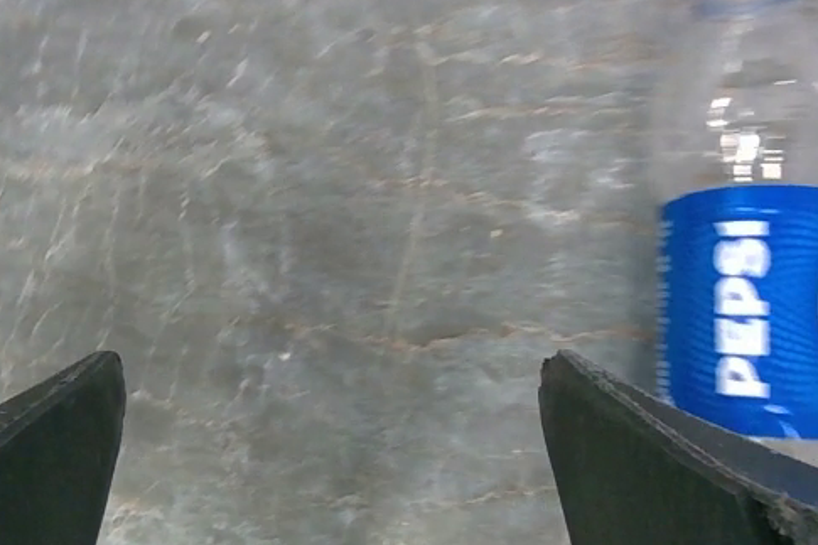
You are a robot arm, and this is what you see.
How much do the fingers need to go left or right to get in line with the blue-labelled bottle at column 754, row 248, in inches? Right by 5.0 in.
Depth to the blue-labelled bottle at column 754, row 248, please. (in inches) 8.6 in.
